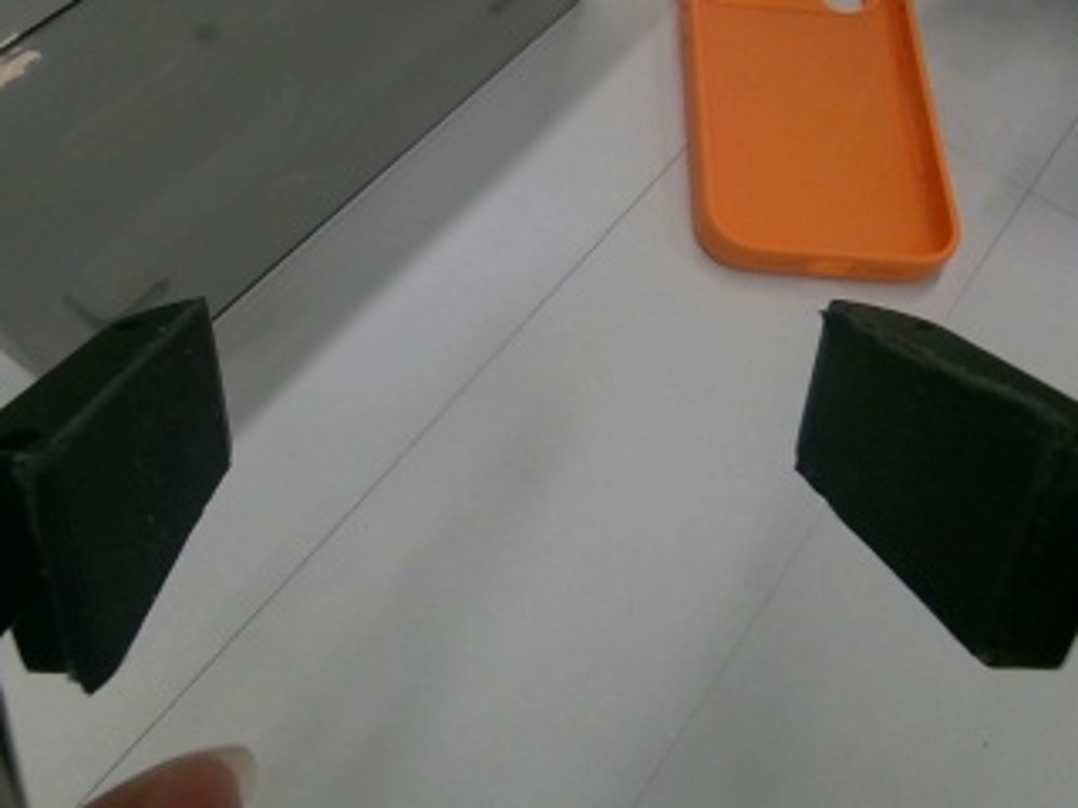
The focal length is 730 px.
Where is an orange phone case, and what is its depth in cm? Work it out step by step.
Pixel: (823, 200)
Edges: (690, 146), (939, 131)
Apparent size = √((939 − 690)² + (146 − 131)²) = 249 px
Physical size ≈ 8.0 cm
Distance from the camera = focal length × physical size ÷ apparent size = 730 × 8.0 ÷ 249 = 23.5 cm
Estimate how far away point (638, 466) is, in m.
0.19
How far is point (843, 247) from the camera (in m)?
0.21
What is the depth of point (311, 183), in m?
0.19
